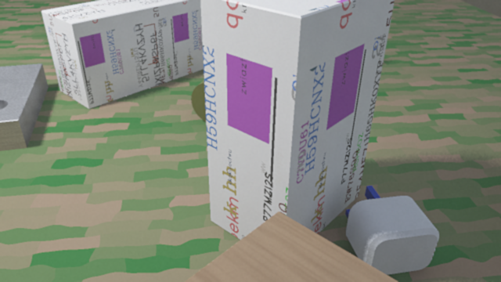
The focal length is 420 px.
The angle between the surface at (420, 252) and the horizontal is 90 degrees.
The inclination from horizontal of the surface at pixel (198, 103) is 90 degrees.
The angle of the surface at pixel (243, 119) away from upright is 0 degrees.
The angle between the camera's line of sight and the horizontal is 31 degrees.
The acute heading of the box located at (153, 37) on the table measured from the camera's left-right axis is 47 degrees.
